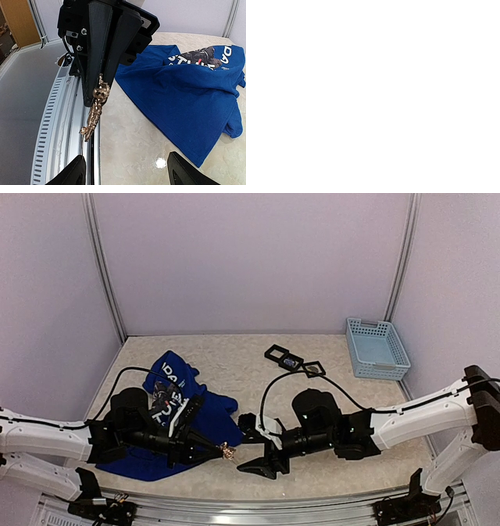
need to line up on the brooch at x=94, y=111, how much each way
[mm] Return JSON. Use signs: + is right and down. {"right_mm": -18, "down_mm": -48}
